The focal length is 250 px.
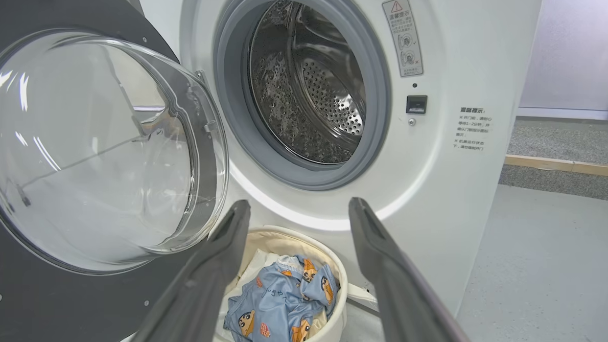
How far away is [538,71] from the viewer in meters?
0.951

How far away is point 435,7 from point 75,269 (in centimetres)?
45.0

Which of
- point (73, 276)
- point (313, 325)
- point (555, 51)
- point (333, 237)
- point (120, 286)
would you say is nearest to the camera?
point (73, 276)

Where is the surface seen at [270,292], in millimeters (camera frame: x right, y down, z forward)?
(-57, 208, 429)

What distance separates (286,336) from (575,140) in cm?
113.2

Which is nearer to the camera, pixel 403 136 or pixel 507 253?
pixel 403 136

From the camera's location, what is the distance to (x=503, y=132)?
0.842ft

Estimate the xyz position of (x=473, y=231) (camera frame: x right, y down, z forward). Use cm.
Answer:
(22.1, 7.9, 32.8)

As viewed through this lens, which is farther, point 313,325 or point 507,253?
point 507,253

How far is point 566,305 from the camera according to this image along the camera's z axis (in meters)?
0.521

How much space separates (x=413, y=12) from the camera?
0.852 ft

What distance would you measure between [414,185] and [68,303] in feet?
1.398

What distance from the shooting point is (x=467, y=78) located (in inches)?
9.90

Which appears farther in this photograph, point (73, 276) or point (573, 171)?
point (573, 171)

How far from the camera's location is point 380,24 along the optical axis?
0.935 ft

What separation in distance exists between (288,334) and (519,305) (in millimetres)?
524

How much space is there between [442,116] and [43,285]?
44.6 centimetres

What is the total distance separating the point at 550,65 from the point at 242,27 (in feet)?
3.830

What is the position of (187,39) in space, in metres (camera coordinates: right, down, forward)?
(-0.216, -0.244, 0.456)

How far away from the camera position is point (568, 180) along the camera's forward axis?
784 millimetres

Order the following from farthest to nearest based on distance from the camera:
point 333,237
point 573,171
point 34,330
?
point 573,171
point 333,237
point 34,330

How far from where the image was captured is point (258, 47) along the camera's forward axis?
49.7 centimetres

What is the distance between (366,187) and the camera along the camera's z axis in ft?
1.374
